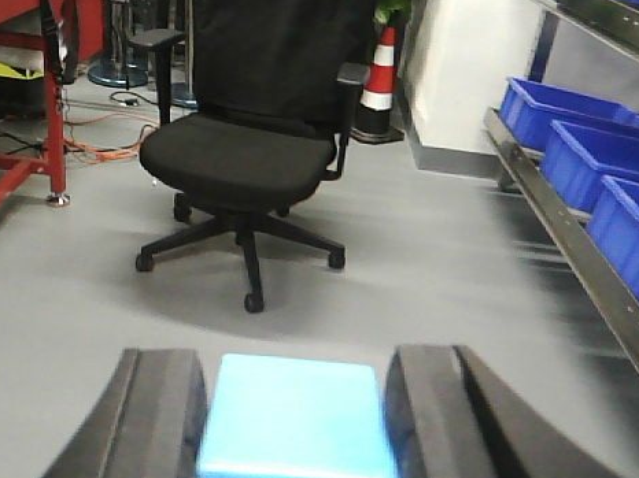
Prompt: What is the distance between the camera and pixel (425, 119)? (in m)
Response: roughly 2.748 m

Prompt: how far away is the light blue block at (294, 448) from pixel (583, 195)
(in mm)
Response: roughly 1879 mm

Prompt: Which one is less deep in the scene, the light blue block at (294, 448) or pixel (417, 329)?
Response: the light blue block at (294, 448)

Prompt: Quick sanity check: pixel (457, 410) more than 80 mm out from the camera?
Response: yes

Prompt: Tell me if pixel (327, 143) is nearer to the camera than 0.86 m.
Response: no

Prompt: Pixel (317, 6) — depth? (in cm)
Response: roughly 190.8 cm

